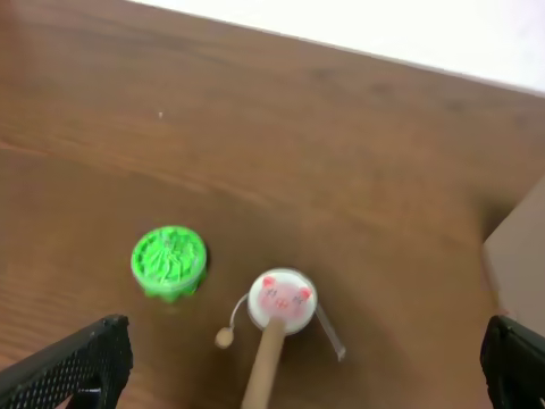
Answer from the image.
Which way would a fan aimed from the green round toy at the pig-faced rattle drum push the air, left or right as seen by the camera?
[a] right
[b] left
a

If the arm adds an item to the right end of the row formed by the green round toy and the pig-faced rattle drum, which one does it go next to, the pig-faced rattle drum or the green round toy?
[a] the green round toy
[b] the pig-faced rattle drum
b

